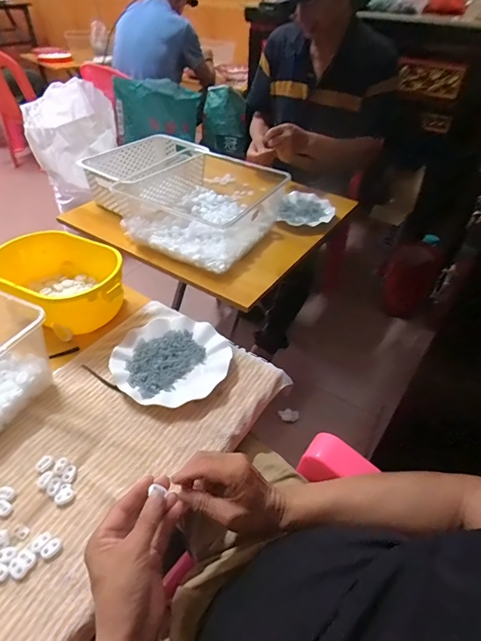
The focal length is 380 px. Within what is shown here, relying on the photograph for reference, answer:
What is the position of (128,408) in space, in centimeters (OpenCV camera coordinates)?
(-16.3, 12.9, 55.3)

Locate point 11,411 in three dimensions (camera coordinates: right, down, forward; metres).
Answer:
(-0.315, 0.125, 0.522)

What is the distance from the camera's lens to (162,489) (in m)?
0.41

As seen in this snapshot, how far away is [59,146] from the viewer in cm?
143.5

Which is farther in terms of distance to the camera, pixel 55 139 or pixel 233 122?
pixel 233 122

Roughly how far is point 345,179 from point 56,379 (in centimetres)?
113.7

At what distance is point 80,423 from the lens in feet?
1.78

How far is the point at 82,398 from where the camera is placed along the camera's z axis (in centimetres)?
57.0

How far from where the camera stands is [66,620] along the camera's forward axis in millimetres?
387

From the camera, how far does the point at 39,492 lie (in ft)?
1.55

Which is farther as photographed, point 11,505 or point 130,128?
point 130,128

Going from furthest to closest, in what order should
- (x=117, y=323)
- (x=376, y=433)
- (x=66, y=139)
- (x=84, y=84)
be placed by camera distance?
(x=84, y=84) > (x=66, y=139) > (x=376, y=433) > (x=117, y=323)

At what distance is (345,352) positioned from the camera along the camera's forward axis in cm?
150.6

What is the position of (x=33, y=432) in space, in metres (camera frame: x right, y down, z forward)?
(-0.289, 0.157, 0.530)

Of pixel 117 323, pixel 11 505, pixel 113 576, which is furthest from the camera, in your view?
pixel 117 323

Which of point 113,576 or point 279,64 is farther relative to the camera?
point 279,64

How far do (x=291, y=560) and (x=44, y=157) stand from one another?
1.70m

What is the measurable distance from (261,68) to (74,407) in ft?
4.23

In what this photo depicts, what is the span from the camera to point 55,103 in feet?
5.32

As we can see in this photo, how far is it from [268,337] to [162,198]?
1.676 ft

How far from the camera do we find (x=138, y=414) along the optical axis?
54.6 cm

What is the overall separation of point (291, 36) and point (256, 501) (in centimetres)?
124.4

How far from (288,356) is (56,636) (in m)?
0.93
